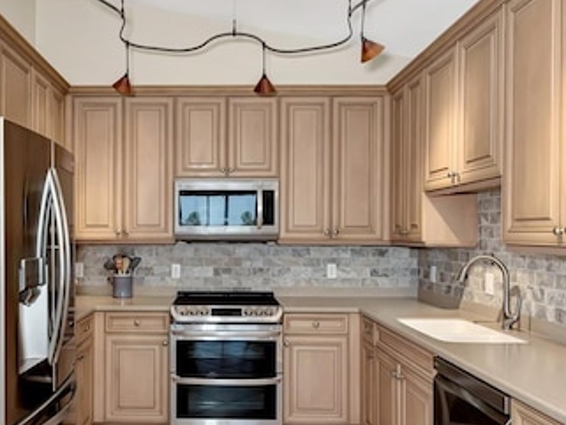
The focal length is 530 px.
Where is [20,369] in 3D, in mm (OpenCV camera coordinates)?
(-936, 559, 1758)

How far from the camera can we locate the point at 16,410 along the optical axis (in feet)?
5.70

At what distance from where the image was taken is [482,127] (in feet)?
8.75

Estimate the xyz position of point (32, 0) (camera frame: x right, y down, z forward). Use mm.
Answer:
(-1863, -1569, 3776)

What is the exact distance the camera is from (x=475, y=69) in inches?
108

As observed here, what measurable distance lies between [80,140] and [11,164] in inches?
84.7

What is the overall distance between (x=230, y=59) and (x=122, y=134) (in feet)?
3.27

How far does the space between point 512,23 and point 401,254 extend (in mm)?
2187

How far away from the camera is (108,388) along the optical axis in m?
3.48

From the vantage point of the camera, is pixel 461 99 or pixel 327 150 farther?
pixel 327 150

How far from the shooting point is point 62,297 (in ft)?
6.77

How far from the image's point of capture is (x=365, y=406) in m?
3.58

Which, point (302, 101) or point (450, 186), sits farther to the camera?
point (302, 101)

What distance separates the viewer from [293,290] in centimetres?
417

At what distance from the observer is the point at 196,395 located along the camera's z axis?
3459mm

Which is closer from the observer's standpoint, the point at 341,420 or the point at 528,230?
the point at 528,230

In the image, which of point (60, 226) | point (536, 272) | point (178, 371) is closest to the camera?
point (60, 226)

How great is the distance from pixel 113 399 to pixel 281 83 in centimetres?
258

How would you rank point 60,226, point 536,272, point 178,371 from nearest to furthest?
point 60,226
point 536,272
point 178,371

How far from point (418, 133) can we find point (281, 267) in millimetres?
1436

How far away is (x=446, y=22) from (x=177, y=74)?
1882 millimetres

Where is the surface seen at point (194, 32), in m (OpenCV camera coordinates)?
(-0.68, -1.36, 4.01)

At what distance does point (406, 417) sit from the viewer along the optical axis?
283cm
